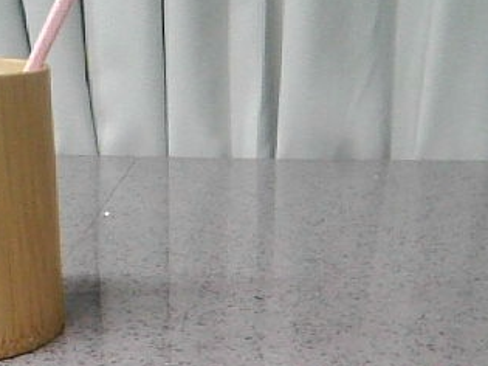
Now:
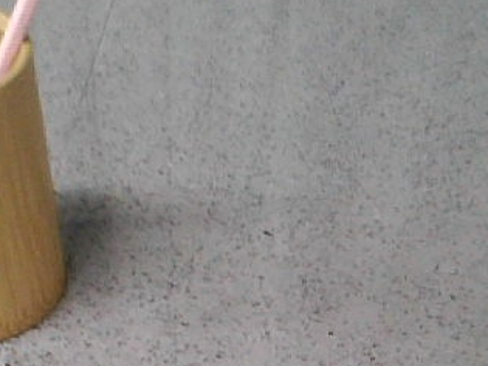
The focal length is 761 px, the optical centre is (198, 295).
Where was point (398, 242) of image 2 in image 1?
[384, 302]
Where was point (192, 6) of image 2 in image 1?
[188, 185]
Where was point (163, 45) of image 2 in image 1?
[162, 203]
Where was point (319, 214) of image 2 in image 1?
[307, 287]
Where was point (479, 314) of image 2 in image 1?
[469, 343]
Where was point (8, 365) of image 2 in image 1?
out of view
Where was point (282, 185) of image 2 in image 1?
[271, 272]
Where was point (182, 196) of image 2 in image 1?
[177, 278]
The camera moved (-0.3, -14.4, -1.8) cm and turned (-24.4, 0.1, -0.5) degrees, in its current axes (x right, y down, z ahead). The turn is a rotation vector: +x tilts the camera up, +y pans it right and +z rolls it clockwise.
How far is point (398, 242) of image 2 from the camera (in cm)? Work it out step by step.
Match in image 1: (384, 302)
Lens distortion: small
Corrected for the turn = (384, 302) rotated by (24.4, -0.1, 0.5) degrees = (401, -40)
Disparity in y = -40 - 242 = -282 px
Pixels from centre = -40 - 295 = -335 px
Depth = (focal length × move down - pixels from centre × move ahead) / disparity = (761 × (-14.4) - (-335) × (-1.8)) / (-282) = (-10958.4 - 603) / (-282) = -11561.4 / (-282) = 41.0 cm
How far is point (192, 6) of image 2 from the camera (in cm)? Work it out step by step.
Match in image 1: (188, 185)
Lens distortion: small
Corrected for the turn = (188, 185) rotated by (24.4, -0.1, 0.5) degrees = (188, -192)
Disparity in y = -192 - 6 = -198 px
Pixels from centre = -192 - 295 = -487 px
Depth = (focal length × move down - pixels from centre × move ahead) / disparity = (761 × (-14.4) - (-487) × (-1.8)) / (-198) = (-10958.4 - 876.6) / (-198) = -11835 / (-198) = 59.8 cm
